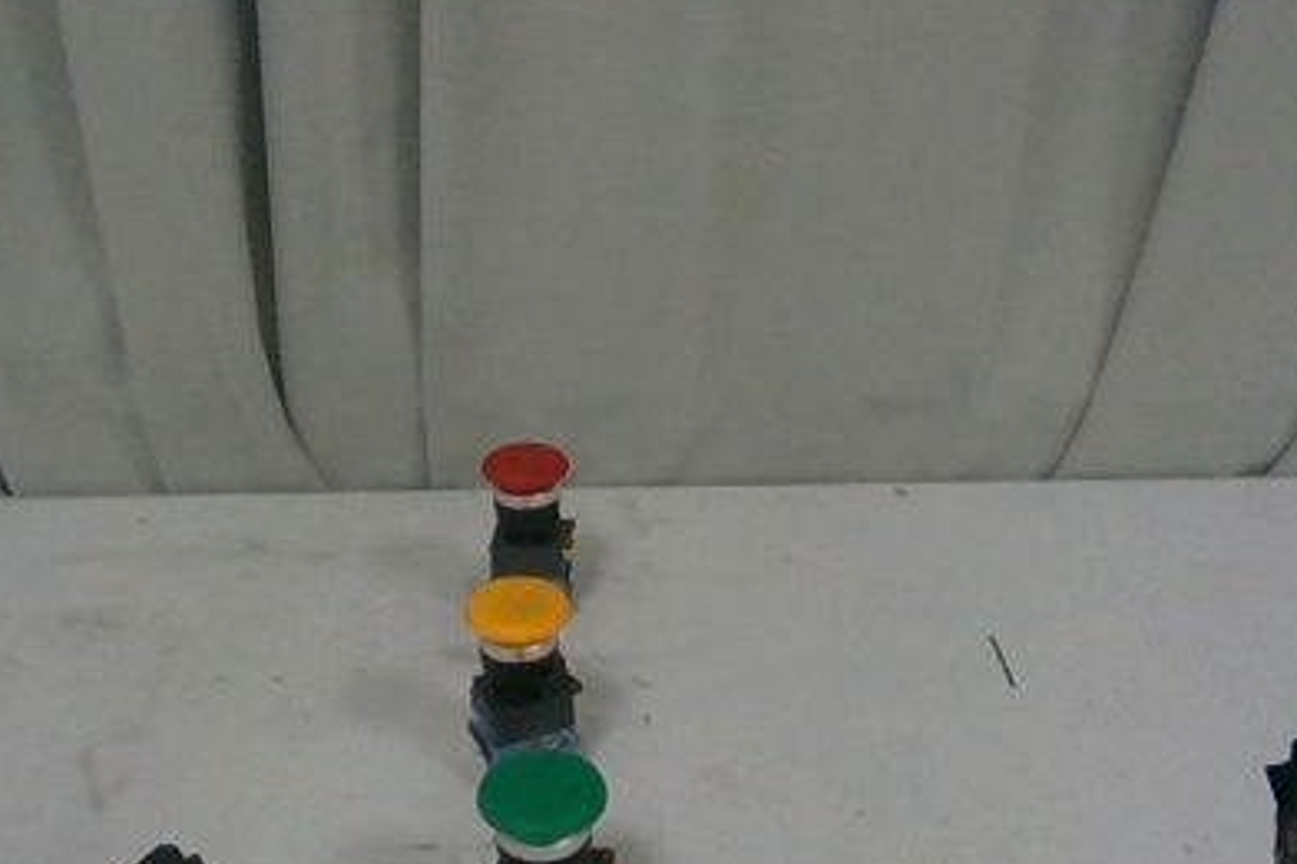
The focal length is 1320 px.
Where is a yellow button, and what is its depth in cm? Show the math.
Pixel: (517, 614)
Edge pixels: (468, 612), (570, 612)
Size in the image = 570 - 468 = 102 px
True size ~ 3.7 cm
Distance from the camera = focal length * true size / size in the image = 1320 * 3.7 / 102 = 47.9 cm
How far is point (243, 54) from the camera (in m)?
0.563
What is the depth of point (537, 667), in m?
0.477
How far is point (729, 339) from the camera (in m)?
0.644
